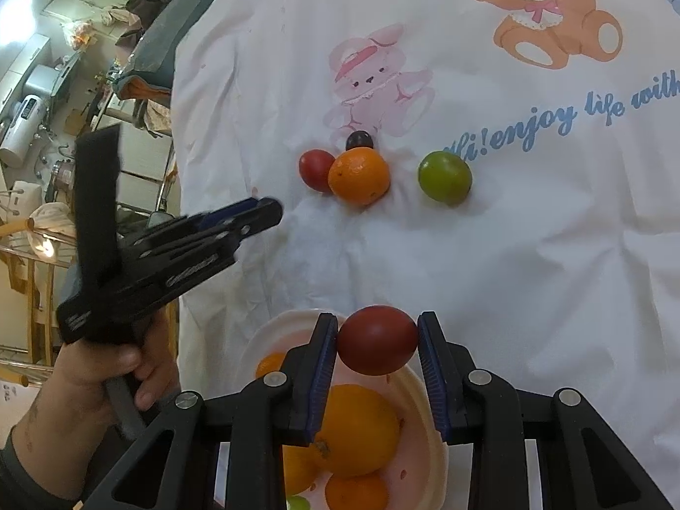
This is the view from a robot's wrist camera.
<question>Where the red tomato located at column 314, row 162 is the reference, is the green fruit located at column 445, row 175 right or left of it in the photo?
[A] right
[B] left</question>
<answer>A</answer>
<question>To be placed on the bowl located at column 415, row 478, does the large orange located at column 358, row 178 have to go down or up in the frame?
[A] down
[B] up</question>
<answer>A</answer>
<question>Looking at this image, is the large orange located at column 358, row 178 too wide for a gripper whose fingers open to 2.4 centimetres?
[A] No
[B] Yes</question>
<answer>B</answer>
